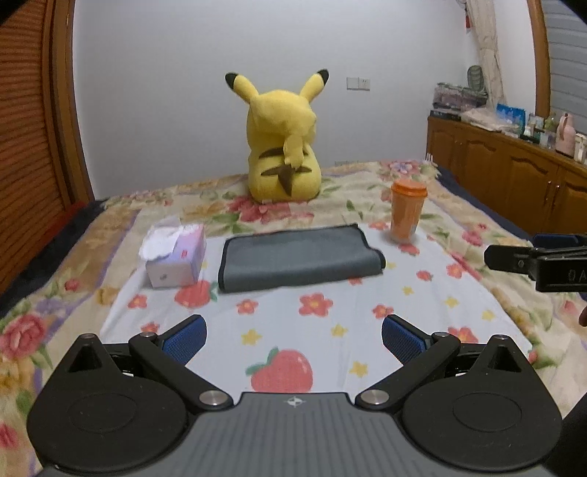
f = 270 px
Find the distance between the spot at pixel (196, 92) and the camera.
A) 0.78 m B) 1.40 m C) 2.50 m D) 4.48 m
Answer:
B
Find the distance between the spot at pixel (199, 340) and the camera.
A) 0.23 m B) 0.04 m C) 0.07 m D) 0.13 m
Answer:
D
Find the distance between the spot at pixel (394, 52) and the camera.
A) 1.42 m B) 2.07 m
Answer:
A
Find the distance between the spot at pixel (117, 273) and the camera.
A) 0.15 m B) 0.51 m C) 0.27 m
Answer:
B
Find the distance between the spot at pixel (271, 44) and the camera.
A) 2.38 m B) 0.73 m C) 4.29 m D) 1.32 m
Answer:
D
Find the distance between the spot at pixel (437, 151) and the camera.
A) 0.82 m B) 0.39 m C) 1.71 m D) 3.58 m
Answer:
C
